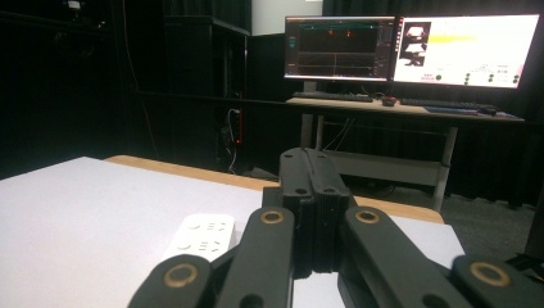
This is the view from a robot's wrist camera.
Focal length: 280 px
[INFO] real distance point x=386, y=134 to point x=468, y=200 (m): 0.90
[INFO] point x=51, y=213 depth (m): 0.43
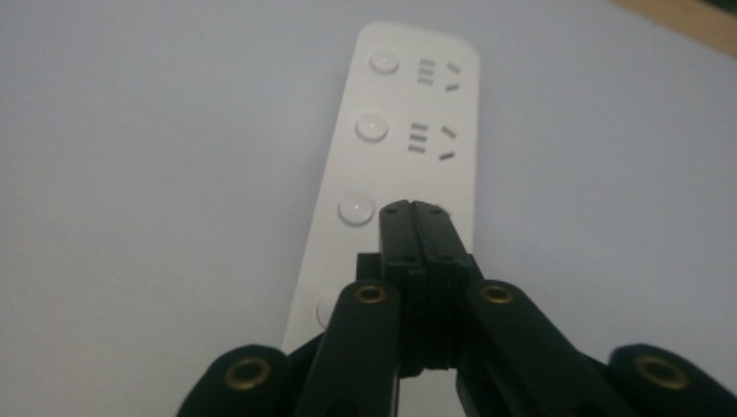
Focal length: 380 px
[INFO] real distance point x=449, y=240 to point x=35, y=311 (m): 0.17
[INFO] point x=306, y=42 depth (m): 0.24
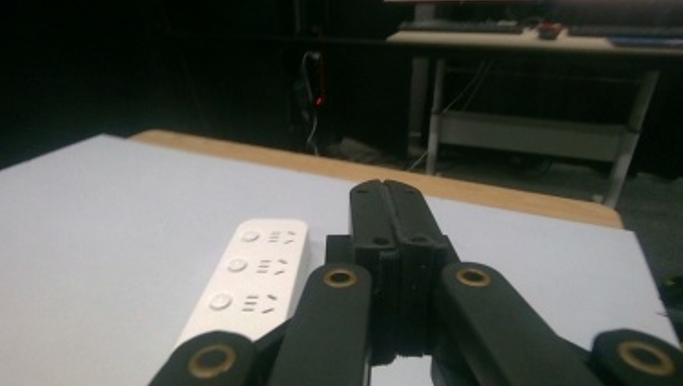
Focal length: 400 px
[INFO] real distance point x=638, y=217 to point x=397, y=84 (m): 1.31
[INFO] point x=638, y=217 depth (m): 1.80
